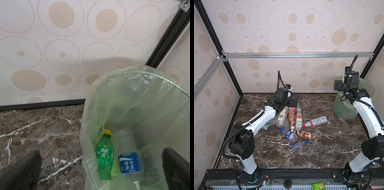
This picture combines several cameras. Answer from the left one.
what correction lines the end effector up with the green bottle located at (x=103, y=159)? horizontal and vertical right 0.010 metres / down 0.276 metres
Looking at the image, how far left or right of the fingertips is the blue-labelled bottle located at (x=129, y=159)? right 0.090 metres
Quick check: fingertips to the green bottle located at (x=103, y=159), along the approach axis, how far? 0.182 metres
gripper pushed 0.4 metres where it points... still short of the blue-labelled bottle located at (x=129, y=159)? (yes/no) no
